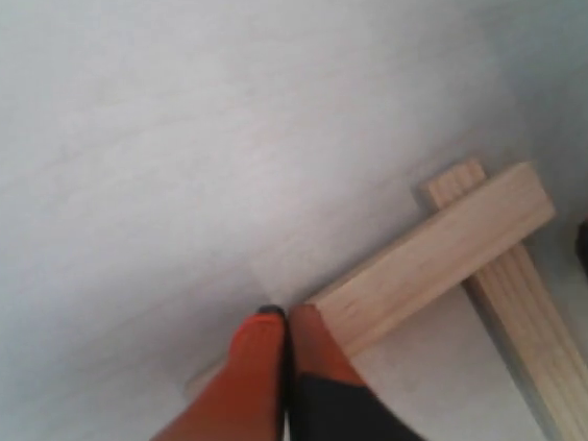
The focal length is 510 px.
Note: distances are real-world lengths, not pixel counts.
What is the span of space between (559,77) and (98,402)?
6.44 inches

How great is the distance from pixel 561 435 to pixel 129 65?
0.157 m

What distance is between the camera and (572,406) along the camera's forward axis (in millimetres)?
153

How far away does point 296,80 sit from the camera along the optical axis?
0.141 m

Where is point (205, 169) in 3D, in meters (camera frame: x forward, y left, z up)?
(0.132, 0.023, 0.013)

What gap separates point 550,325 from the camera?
15.2cm

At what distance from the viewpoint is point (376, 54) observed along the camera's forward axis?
0.487ft

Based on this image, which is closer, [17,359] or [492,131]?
[17,359]

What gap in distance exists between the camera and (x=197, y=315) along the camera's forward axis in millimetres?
129

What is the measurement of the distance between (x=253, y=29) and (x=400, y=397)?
0.108 metres

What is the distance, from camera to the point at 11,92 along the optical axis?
4.72 inches

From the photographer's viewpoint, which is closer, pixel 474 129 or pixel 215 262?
pixel 215 262

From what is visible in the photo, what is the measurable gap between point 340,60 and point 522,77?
0.199ft

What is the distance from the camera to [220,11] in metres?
0.136

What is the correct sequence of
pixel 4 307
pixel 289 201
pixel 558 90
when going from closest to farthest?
pixel 4 307 → pixel 289 201 → pixel 558 90

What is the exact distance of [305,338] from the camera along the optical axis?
9.8 centimetres

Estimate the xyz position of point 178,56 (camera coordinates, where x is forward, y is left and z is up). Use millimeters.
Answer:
(132, 30, 42)

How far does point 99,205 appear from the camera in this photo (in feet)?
0.408

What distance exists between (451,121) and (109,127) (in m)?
0.097

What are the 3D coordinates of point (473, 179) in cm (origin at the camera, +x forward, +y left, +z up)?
(14.6, -5.1, 1.2)

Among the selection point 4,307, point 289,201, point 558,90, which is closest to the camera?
point 4,307

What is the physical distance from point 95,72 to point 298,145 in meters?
0.055
